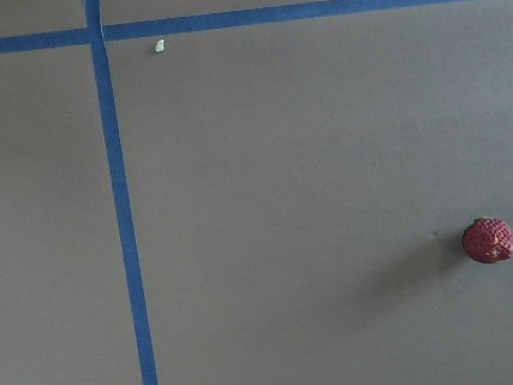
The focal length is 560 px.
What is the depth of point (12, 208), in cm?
35.9
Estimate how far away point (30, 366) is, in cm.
36.7
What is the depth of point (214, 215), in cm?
37.0
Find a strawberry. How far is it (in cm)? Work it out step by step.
Pixel: (489, 240)
Opposite edges: (487, 218), (487, 262)
Span in the image = 262 - 218 = 44 px
Real span: about 2.9 cm
Distance from the camera = focal length * real span / span in the image = 560 * 2.9 / 44 = 36.9 cm
